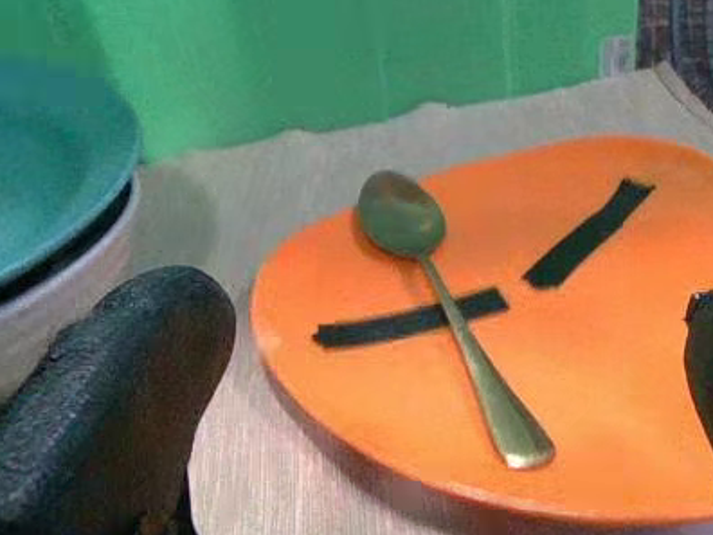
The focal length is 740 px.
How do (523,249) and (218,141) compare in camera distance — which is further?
(218,141)

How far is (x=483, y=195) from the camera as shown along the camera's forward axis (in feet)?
1.175

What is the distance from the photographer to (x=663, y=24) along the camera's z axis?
1.737 ft

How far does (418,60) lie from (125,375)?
0.396 m

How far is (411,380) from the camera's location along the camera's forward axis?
0.850 feet

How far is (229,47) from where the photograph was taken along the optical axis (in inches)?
16.89

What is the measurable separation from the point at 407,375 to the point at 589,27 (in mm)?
283

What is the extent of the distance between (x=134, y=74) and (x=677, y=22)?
1.242 ft

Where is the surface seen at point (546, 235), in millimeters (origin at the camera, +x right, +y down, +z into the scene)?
(85, -14, 323)

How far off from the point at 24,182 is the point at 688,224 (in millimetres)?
285

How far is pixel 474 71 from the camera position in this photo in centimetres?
44.6

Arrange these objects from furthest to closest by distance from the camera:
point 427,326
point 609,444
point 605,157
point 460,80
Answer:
point 460,80
point 605,157
point 427,326
point 609,444

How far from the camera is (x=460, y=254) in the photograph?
0.322m

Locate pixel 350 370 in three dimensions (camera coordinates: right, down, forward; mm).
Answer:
(-2, 37, 268)

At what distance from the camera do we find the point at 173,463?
0.083m

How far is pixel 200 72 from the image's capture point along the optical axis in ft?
1.429

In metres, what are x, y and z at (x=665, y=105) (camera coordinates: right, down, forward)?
(0.182, -0.095, 0.419)

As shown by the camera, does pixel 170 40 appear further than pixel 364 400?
Yes

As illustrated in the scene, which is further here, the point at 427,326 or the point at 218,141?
the point at 218,141

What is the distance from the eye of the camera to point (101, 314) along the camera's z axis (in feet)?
0.275

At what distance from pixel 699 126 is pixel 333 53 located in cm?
21.3

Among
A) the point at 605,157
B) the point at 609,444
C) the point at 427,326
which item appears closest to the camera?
the point at 609,444

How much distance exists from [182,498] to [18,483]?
30mm
